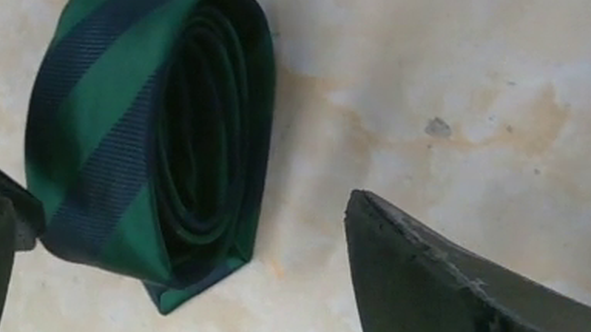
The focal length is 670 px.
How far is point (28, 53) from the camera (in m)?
0.33
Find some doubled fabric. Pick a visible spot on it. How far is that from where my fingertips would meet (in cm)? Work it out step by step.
Where the fingertips would meet: pixel (180, 207), depth ~ 14.9 cm
Doubled fabric: pixel (155, 84), depth ~ 19.6 cm
Ahead = object depth - fingertip depth = 19.6 - 14.9 = 4.7 cm
Right of the fingertips ~ -0.9 cm
Down from the fingertips ~ -3.0 cm
Total distance = sqrt(ahead**2 + right**2 + down**2) = sqrt(4.7**2 + (-0.9)**2 + (-3.0)**2) = 5.6 cm
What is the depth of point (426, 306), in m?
0.10
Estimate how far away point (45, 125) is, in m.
0.22
